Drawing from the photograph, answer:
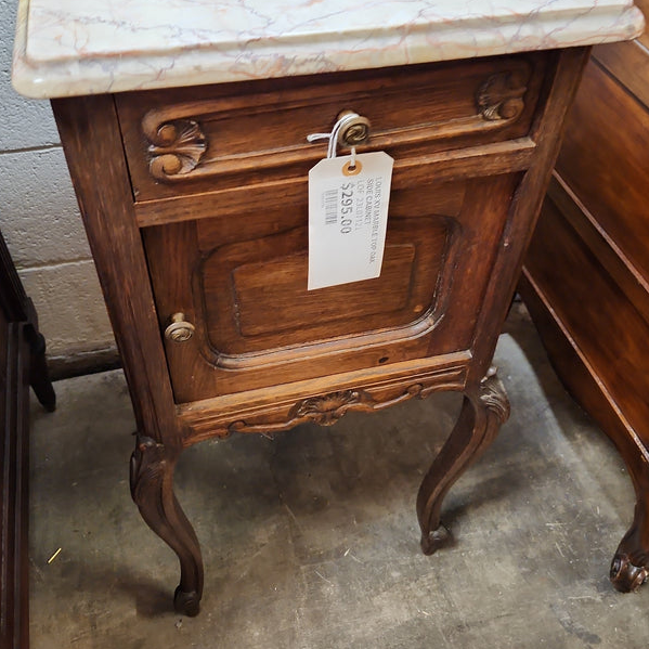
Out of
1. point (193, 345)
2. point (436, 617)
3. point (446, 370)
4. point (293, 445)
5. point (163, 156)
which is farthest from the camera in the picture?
point (293, 445)

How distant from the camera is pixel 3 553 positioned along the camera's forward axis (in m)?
0.85

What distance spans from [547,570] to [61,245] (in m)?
0.97

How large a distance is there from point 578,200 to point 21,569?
940 mm

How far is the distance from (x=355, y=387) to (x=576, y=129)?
517 millimetres

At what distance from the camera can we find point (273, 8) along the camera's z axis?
52cm

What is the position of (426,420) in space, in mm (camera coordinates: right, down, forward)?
(195, 185, 1331)

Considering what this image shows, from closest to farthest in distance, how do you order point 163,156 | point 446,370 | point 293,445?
point 163,156, point 446,370, point 293,445

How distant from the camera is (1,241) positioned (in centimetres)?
108

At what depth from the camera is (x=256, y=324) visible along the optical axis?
715 millimetres

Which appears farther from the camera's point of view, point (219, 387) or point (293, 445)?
point (293, 445)

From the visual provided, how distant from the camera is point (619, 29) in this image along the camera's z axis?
54cm

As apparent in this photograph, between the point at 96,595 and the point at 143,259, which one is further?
the point at 96,595

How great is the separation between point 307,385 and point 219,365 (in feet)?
0.36

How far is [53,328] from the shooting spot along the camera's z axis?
1.31m

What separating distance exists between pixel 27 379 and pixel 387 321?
691mm

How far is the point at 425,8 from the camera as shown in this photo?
53cm

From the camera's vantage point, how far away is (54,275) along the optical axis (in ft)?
4.01

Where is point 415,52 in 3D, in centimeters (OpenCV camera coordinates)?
(7, -20, 51)

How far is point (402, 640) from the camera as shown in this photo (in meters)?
1.04

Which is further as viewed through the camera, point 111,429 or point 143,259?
point 111,429

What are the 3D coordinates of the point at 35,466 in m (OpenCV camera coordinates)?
(-0.52, 0.26, 1.24)

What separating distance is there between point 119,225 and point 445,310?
368 millimetres
